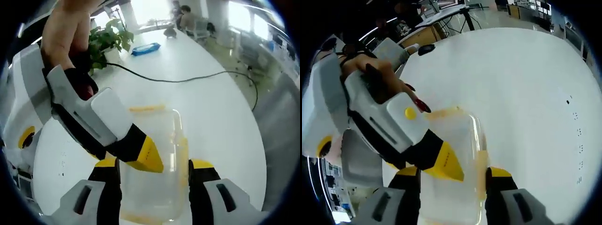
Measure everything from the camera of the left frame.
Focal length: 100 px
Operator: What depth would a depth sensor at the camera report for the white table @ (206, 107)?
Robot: about 22.1 cm
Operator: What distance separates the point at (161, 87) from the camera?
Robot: about 29.8 cm
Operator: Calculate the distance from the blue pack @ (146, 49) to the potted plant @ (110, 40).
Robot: about 23.0 cm
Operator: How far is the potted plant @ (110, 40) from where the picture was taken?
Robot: about 34.6 cm
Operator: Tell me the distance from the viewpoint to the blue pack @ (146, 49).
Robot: about 50.5 cm
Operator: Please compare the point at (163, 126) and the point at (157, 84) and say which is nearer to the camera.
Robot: the point at (163, 126)
